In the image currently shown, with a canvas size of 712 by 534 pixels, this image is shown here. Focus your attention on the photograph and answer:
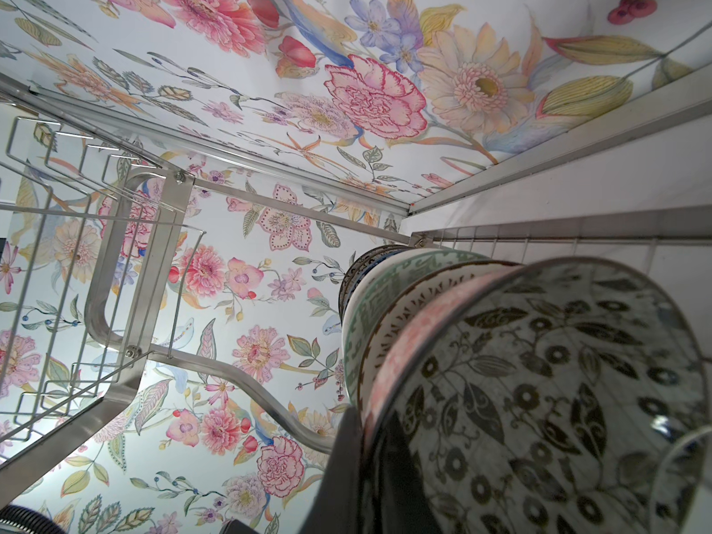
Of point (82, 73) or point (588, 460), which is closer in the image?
point (588, 460)

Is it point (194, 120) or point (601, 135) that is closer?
point (601, 135)

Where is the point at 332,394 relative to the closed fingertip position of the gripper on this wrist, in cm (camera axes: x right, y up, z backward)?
(-7.0, -28.5, -76.1)

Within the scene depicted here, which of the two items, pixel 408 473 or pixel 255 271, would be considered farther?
pixel 255 271

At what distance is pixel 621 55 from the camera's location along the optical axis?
0.592ft

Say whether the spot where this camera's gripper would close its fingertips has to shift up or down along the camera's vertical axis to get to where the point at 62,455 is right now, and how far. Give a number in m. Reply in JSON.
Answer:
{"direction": "down", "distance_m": 0.110}

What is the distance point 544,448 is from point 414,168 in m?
0.457

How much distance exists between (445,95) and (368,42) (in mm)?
88

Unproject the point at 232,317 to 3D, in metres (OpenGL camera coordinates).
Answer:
(-0.331, -0.124, -0.820)

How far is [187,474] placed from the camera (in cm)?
83.9

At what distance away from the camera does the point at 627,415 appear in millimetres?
107

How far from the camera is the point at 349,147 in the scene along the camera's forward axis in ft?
1.721

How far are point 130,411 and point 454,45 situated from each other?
1.026 meters

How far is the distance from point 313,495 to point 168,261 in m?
0.804

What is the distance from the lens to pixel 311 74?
0.335 m

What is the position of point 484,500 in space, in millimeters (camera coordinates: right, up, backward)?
(51, -85, -118)

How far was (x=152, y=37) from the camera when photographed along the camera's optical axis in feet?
1.180

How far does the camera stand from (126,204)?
0.348 meters

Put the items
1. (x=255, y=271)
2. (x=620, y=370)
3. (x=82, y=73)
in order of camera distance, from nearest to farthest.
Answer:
(x=620, y=370) → (x=82, y=73) → (x=255, y=271)

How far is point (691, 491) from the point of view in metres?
0.094

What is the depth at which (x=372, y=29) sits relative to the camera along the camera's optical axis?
0.241 meters

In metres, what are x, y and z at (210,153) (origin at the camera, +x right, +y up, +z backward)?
(-0.369, 0.271, -0.766)

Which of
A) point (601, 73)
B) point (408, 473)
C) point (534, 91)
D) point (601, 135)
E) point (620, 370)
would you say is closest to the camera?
point (408, 473)

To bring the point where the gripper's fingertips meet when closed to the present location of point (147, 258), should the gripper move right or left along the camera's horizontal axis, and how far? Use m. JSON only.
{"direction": "left", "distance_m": 0.238}

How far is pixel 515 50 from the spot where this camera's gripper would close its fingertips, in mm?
253

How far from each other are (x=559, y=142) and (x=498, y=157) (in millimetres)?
104

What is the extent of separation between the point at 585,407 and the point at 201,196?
0.864 m
